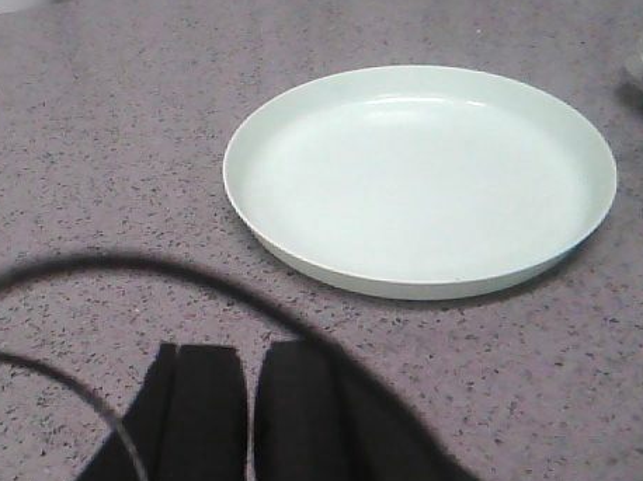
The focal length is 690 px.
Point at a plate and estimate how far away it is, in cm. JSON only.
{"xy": [402, 180], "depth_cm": 35.2}
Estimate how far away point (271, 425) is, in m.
0.10
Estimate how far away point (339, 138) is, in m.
0.39
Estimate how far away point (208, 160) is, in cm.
38.8
